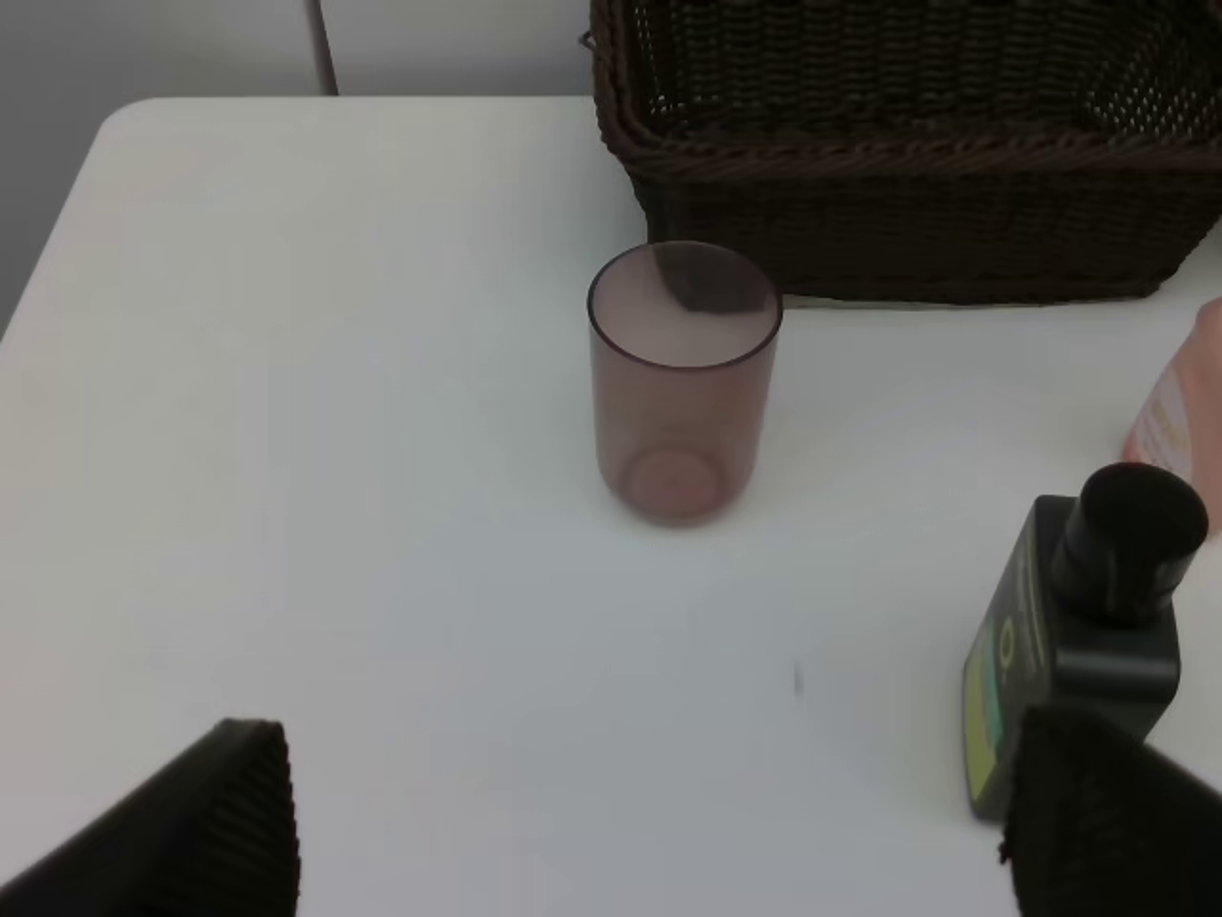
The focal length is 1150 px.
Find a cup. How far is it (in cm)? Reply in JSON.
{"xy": [680, 381], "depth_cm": 39.5}
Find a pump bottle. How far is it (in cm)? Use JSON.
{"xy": [1087, 640], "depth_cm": 31.0}
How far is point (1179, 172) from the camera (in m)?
0.47
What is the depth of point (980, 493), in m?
0.48
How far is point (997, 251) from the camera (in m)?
0.51
